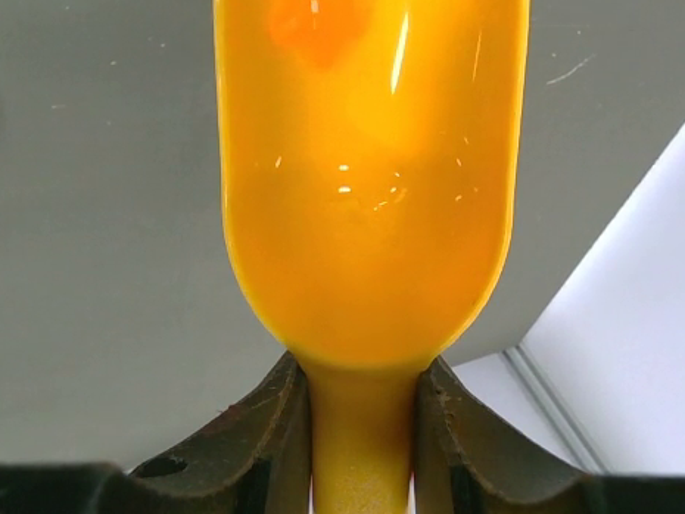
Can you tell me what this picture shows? A dark two-fingered gripper is holding a shiny yellow-orange scoop by its handle over a grey surface.
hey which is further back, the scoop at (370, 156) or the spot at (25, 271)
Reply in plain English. For the scoop at (370, 156) versus the spot at (25, 271), the deeper object is the spot at (25, 271).
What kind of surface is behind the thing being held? A plain grey surface
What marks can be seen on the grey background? Small pale scratches and specks
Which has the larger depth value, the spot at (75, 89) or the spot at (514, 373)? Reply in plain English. Of the spot at (75, 89) and the spot at (514, 373), the more remote from the camera is the spot at (514, 373).
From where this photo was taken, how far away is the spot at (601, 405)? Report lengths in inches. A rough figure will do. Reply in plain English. The image puts the spot at (601, 405) at a depth of 28 inches.
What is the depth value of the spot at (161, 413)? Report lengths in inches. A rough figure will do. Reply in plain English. The camera sees the spot at (161, 413) at a depth of 21 inches.
